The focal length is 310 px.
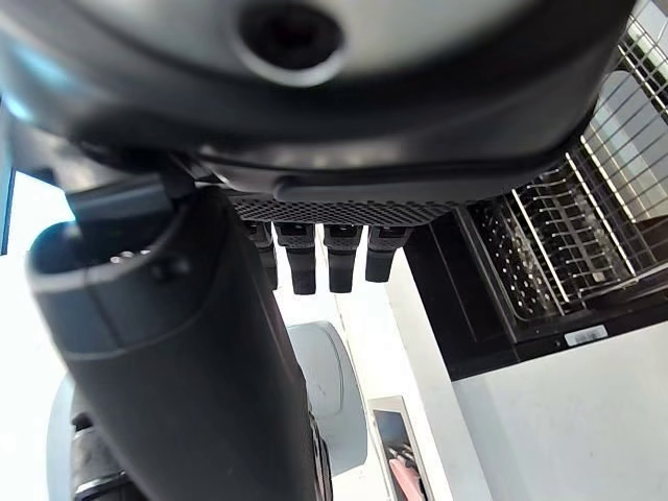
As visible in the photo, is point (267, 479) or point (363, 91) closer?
point (363, 91)

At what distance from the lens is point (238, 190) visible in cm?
6.4

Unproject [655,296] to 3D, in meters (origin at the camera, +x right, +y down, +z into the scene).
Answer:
(0.399, 0.043, 0.382)

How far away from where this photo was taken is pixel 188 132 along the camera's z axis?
0.05m

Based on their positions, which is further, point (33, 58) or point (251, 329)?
point (251, 329)

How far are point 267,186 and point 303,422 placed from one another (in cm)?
6.3

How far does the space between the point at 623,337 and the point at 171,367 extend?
1.676ft

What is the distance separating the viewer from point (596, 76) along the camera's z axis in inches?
1.81

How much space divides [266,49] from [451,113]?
0.090 feet

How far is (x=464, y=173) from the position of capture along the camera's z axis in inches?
2.29

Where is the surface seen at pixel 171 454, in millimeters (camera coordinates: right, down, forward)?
(-29, 35, 57)

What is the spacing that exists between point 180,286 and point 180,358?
1.2cm

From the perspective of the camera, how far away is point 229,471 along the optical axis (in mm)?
63

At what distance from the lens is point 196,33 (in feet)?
0.12

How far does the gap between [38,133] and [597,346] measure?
0.51m

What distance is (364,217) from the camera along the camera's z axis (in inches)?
3.89

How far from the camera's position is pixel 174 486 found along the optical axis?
60mm

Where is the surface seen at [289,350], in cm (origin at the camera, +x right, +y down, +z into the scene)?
(-1.1, 2.2, 7.8)

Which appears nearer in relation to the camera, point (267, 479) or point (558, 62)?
point (558, 62)

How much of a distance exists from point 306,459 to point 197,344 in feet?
0.18

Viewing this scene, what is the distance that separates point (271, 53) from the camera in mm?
41
